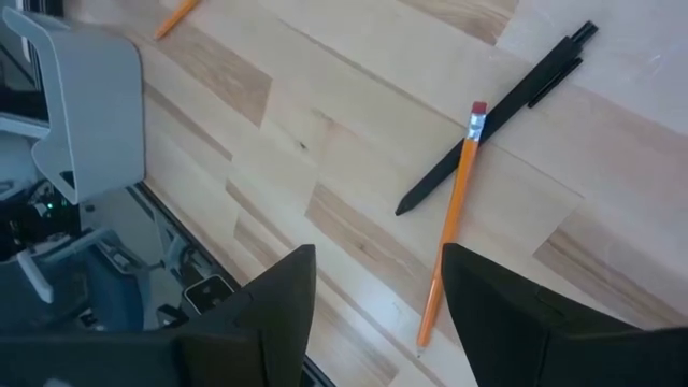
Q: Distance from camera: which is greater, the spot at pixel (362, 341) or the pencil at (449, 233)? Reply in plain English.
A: the spot at pixel (362, 341)
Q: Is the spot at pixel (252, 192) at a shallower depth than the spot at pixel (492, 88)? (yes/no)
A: No
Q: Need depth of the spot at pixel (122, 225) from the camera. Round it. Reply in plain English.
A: Roughly 75 inches from the viewpoint.
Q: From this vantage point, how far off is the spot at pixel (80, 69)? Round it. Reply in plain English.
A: About 14 inches.
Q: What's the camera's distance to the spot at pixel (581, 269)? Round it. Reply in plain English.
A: 7 inches.
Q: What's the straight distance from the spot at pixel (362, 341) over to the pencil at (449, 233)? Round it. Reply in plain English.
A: About 6 inches.
